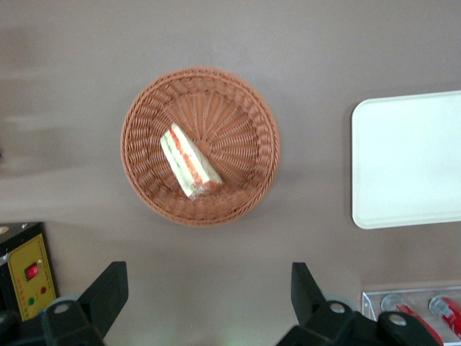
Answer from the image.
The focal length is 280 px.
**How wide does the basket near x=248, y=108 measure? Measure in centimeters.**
About 29.1 centimeters.

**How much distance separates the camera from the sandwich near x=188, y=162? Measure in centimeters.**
About 47.6 centimeters.

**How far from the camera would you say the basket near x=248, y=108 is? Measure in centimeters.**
About 52.0 centimeters.

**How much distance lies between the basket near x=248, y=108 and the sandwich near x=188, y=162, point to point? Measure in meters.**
About 0.154 meters.

